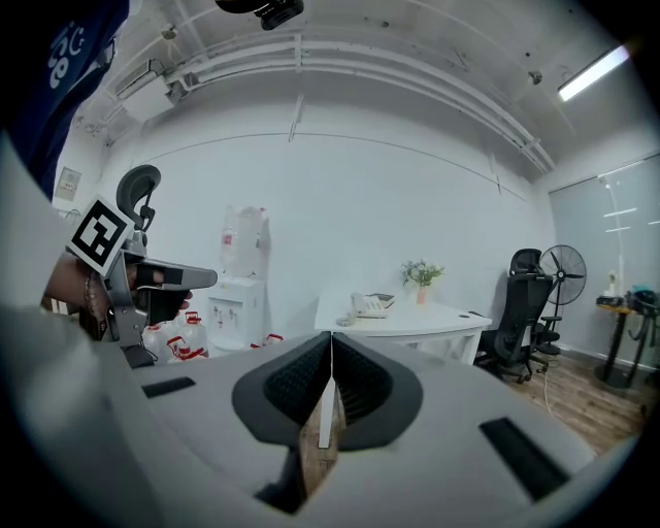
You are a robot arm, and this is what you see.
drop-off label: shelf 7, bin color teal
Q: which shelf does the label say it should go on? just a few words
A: shelf 7
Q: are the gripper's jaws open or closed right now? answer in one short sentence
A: the gripper looks closed, with its tips touching.
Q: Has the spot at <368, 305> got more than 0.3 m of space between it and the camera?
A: Yes
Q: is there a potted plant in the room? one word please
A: yes
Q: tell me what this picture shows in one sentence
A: a fisheye view from a gripper in a white-walled office, with a white desk, a water dispenser, a black office chair, a standing fan and someone's hand on another gripper device at the left.
